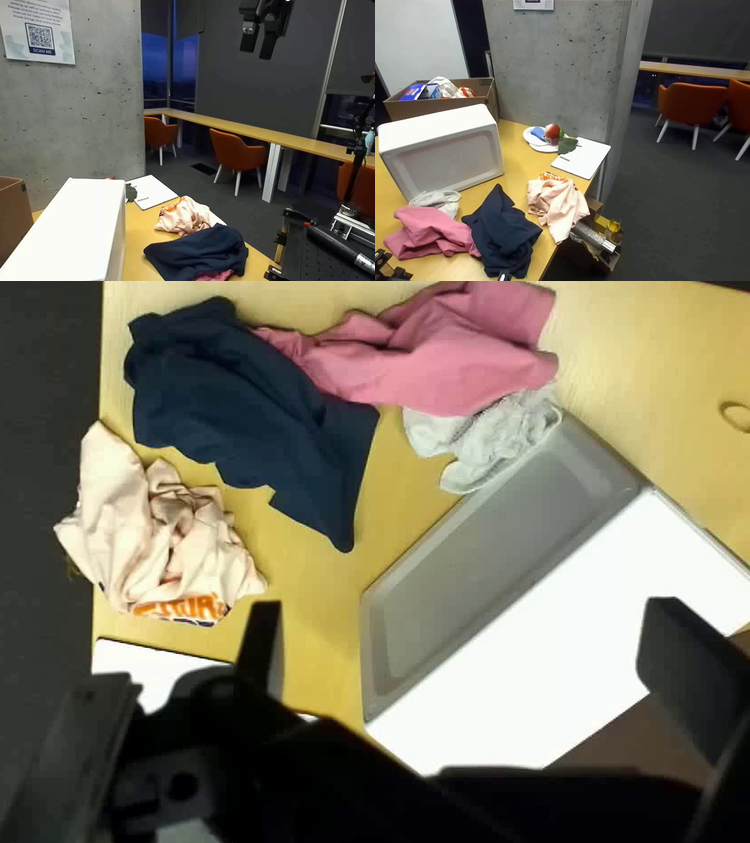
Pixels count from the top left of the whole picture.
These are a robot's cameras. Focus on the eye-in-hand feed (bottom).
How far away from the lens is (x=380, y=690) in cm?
66.7

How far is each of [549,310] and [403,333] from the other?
0.508 ft

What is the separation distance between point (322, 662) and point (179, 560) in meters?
0.281

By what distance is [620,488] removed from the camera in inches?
22.39

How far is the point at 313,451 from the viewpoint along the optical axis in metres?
0.709

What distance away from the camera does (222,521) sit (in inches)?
31.31

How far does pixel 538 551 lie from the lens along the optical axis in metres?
0.605

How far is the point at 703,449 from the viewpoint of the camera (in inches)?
31.50

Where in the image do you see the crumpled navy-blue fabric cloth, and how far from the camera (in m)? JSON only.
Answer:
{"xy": [249, 403], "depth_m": 0.675}

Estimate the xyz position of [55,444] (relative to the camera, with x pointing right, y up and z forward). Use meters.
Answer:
(-0.790, 0.291, 1.595)

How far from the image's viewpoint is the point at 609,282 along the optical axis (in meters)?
0.707

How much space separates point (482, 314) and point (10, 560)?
1537mm

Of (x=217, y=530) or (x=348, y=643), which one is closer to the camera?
(x=217, y=530)

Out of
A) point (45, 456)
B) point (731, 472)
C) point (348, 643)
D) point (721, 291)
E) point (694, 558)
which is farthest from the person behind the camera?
point (45, 456)

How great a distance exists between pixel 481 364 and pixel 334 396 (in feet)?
0.536

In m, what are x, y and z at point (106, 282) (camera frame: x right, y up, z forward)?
(-0.292, 0.303, 0.702)

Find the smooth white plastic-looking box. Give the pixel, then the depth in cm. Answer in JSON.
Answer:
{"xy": [563, 637], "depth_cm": 59.3}

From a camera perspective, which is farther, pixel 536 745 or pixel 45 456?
pixel 45 456

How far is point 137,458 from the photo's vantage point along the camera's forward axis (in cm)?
78.0

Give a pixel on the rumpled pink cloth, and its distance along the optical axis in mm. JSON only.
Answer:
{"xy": [447, 368], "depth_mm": 687}
